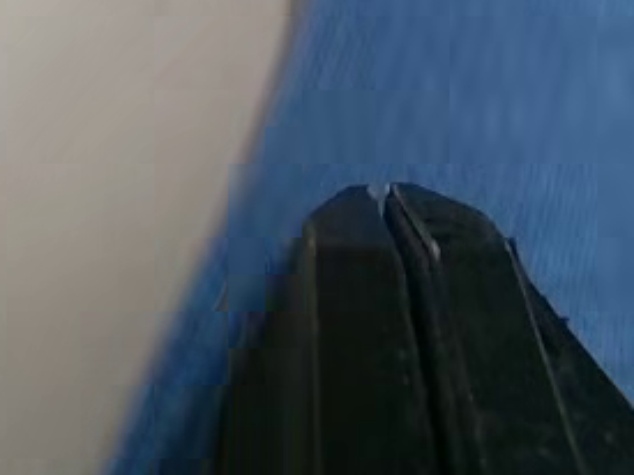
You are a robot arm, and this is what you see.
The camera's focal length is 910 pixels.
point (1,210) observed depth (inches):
4.4
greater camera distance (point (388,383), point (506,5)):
point (506,5)
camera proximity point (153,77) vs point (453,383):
point (453,383)
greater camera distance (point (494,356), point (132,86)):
point (132,86)
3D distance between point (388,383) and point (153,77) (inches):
2.7
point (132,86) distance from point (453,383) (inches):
2.8
